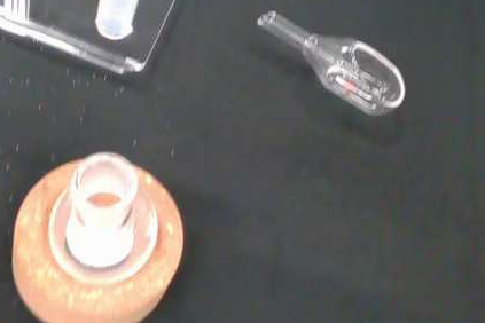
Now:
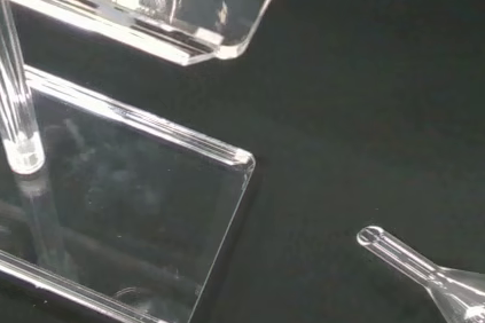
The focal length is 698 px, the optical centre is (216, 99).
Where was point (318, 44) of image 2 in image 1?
out of view
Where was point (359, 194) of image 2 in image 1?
[257, 0]
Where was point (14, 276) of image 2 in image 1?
[15, 33]
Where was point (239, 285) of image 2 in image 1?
[177, 47]
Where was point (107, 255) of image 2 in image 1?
[82, 23]
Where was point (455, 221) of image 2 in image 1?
[321, 19]
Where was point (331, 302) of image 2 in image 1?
[241, 60]
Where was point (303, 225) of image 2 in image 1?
[220, 15]
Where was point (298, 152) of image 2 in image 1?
out of view
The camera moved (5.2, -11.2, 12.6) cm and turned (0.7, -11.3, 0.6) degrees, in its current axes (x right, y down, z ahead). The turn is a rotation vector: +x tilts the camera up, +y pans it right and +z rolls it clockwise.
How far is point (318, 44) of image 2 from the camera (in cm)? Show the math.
Same point in image 1: out of view, so can't triangulate
Depth by eye ≈ 39.8 cm
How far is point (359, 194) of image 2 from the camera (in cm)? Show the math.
Same point in image 1: (257, 0)
Lens distortion: small
Without the rotation = (257, 0) rotated by (-0.7, 11.3, -0.6) degrees = (397, 5)
Parallax in y = 5 − 194 = -189 px
Pixels from centre = 5 − 99 = -94 px
Depth = (focal length × move down − pixels from centre × move ahead) ÷ parallax = (698 × (-11.2) − (-94) × 12.6) ÷ (-189) = (-7817.6 − (-1184.4)) ÷ (-189) = -6633.2 ÷ (-189) = 35.1 cm
